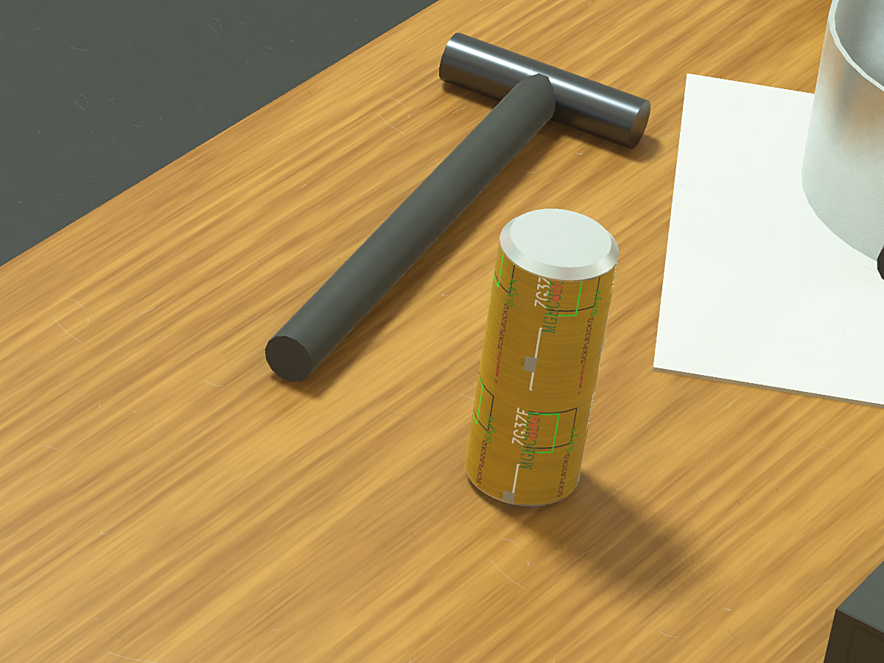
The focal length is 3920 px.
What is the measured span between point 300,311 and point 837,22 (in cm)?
34.8

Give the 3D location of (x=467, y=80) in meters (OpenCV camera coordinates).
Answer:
(0.013, -0.131, 2.050)

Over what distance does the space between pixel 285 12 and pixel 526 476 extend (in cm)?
187.5

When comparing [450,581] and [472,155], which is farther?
[472,155]

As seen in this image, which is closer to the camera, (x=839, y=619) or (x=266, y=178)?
(x=839, y=619)

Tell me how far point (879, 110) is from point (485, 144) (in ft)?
0.65

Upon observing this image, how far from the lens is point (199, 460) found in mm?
1780

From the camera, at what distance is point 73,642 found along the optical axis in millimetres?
1668

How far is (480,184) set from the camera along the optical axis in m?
1.96

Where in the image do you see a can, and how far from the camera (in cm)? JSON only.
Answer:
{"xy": [541, 356], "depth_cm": 172.6}

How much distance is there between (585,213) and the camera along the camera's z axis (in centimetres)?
198.2

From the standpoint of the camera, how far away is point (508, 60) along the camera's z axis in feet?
6.70

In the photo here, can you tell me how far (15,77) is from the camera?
3.45 m

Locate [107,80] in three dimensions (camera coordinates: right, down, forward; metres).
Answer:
(-0.296, -0.222, 3.467)

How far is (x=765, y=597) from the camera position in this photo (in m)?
1.75

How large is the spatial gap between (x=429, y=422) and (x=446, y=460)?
0.03 metres

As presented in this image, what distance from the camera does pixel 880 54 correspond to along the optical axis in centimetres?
206.1

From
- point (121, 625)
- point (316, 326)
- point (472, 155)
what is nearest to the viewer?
point (121, 625)
